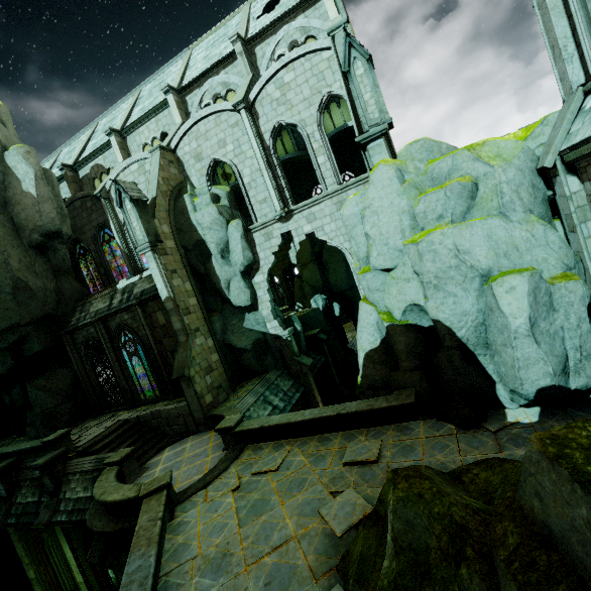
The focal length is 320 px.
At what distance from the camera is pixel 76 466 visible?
1514cm

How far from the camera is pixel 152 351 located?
1805 centimetres

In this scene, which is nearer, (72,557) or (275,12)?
(72,557)

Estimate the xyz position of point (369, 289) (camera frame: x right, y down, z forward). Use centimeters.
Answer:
(271, -22, 1177)

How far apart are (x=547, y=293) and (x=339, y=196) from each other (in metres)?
11.0

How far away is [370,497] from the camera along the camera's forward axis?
7998 millimetres

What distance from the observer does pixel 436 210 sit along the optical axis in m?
9.32

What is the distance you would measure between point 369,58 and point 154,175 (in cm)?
1279

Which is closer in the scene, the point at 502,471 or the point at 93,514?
the point at 502,471

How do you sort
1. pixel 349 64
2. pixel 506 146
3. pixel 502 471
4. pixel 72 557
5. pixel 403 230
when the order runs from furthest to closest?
pixel 72 557
pixel 349 64
pixel 403 230
pixel 506 146
pixel 502 471

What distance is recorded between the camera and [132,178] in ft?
69.8

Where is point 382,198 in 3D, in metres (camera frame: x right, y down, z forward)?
(2.97, -3.32, 10.88)

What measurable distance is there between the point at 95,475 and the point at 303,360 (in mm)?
11237

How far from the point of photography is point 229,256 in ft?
62.0

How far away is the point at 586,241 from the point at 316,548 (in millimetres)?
9778

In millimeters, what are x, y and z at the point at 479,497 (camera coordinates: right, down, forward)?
(2826, 3096, 4980)

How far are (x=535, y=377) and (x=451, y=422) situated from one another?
2.71 meters

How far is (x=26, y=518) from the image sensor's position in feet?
50.1

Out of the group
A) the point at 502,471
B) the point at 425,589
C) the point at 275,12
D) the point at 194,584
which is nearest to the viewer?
the point at 425,589

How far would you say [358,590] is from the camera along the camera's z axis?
5.51 metres

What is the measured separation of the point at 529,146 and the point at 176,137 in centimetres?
1825

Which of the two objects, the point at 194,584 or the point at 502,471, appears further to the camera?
the point at 194,584

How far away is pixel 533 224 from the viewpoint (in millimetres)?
8301
